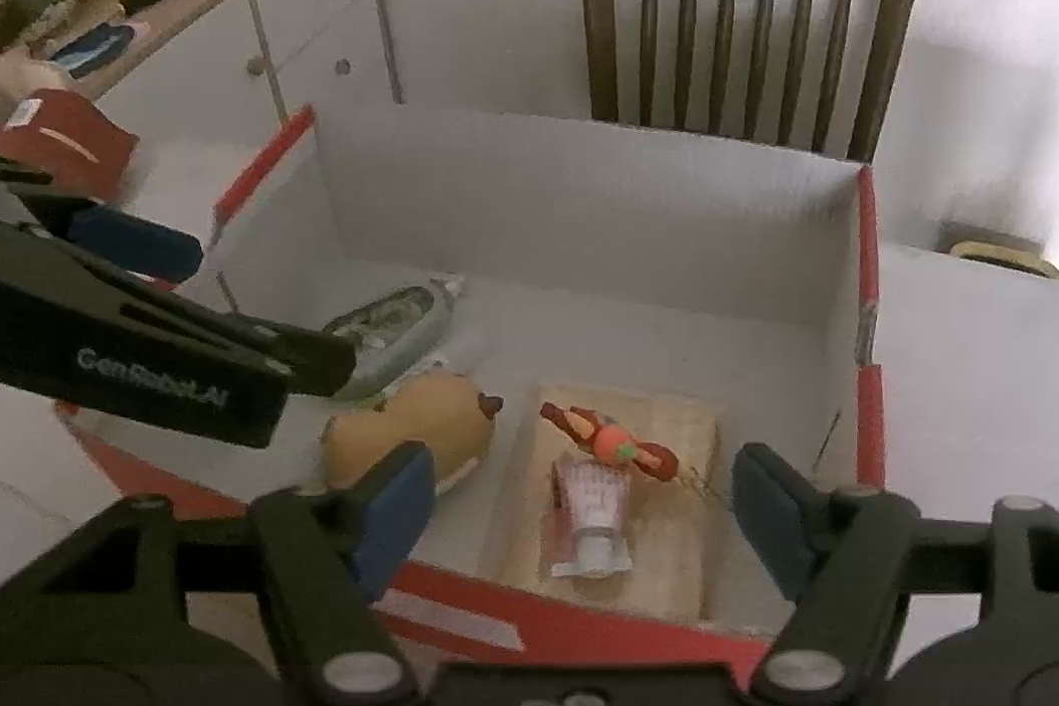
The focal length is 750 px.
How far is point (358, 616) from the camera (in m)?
0.07
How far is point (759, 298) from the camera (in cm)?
37.5
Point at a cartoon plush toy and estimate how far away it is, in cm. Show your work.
Position in the image: (437, 409)
Edge pixels: (326, 427), (493, 431)
Apparent span = sqrt((493 - 326)^2 + (431 - 427)^2) = 167 px
Real span ≈ 7.1 cm
Distance = focal length * real span / apparent span = 750 * 7.1 / 167 = 31.9 cm
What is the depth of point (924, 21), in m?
0.94
